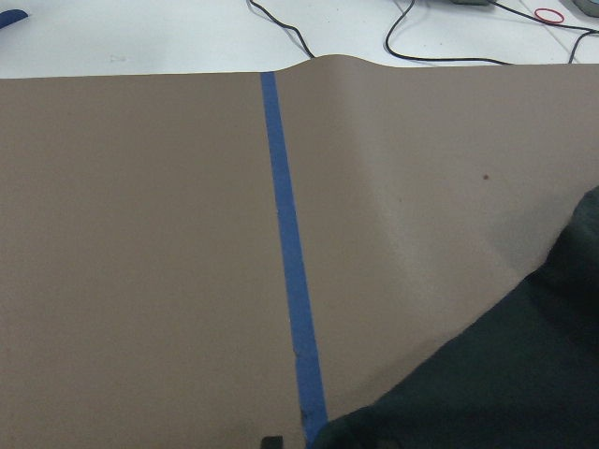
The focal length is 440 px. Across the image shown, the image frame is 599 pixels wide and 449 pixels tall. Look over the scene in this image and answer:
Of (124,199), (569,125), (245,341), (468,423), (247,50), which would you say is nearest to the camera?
(468,423)

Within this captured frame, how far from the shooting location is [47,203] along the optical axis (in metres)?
0.23

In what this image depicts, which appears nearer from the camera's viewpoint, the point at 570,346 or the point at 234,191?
the point at 570,346

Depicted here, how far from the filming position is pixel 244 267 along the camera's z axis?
0.694ft

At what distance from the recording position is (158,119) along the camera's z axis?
278 mm

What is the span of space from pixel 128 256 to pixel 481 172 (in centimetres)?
20.4

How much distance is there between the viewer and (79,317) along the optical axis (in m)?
0.19

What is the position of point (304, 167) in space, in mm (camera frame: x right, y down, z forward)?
(3, -35, 256)

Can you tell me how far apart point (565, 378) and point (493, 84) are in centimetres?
22.0

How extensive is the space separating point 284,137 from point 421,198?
0.09 m

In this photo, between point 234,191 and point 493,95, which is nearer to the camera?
point 234,191

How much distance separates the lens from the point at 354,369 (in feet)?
0.60

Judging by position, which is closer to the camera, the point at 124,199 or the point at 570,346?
the point at 570,346

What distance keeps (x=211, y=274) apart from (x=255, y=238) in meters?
0.03

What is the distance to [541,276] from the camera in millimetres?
210

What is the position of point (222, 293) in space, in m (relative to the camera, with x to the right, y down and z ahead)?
(-0.036, 0.031, 0.203)

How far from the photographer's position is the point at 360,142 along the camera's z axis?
0.27m

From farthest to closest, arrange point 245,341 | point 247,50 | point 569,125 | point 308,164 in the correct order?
point 247,50
point 569,125
point 308,164
point 245,341

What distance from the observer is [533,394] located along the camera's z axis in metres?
0.18

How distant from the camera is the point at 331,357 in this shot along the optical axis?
18.6cm

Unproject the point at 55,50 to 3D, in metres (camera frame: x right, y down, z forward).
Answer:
(-0.287, -0.208, 0.509)

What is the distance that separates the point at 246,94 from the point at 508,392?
233 mm

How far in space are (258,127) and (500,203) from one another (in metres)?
0.15
